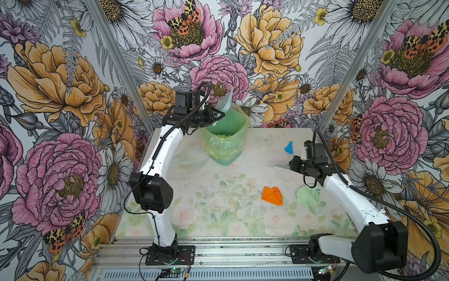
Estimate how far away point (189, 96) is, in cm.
64.2
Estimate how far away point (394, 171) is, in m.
0.73
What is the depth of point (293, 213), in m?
0.87
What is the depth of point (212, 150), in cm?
84.8
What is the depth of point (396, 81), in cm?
72.0
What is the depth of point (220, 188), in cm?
95.4
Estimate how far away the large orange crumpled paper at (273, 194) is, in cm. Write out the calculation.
True span ≈ 8.8 cm
Endpoints: (271, 203), (275, 186)
Span in pixels = √((275 - 271)² + (203 - 186)²) = 17 px
Focal length ≈ 180 px
Distance from the camera = focal length · true span / span in pixels = 180 · 8.8 / 17 = 93.2 cm
